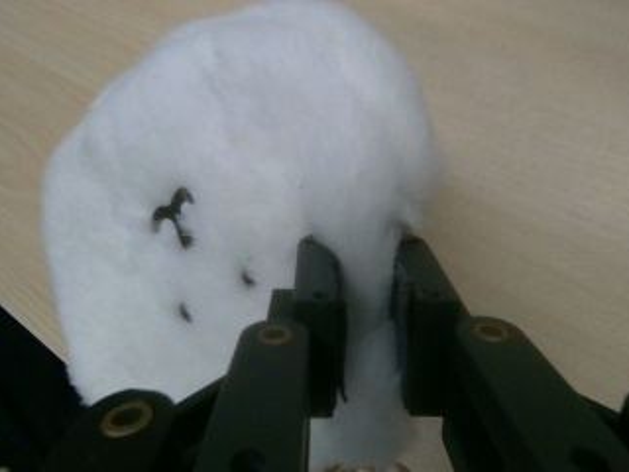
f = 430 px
If I'm looking through this camera, how far away is pixel (506, 140) in centimetres?
14.8cm
Estimate the distance from the camera to pixel (398, 305). Use centimetres.
8.9cm
Find the distance between pixel (624, 24) and the camera. Use centimetres.
13.8cm
